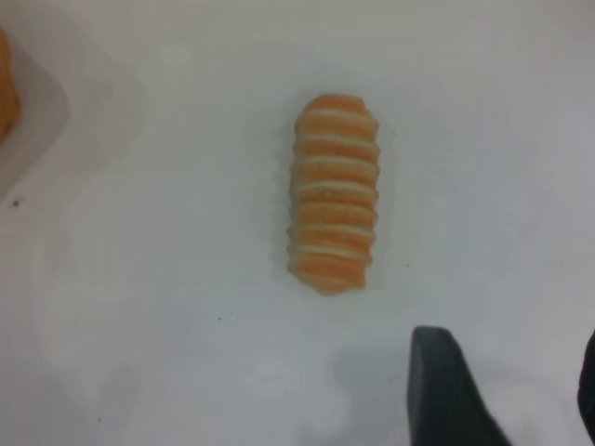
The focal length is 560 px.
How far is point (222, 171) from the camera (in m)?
0.440
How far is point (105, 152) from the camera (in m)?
0.444
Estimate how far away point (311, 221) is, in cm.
38.8
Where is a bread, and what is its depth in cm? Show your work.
Pixel: (336, 171)
Opposite edges: (330, 293), (338, 95)
Span in the image = sqrt((338 - 330)^2 + (293 - 95)^2) = 198 px
Actual span: about 14.7 cm
Depth = focal length * actual span / span in the image = 560 * 14.7 / 198 = 41.6 cm
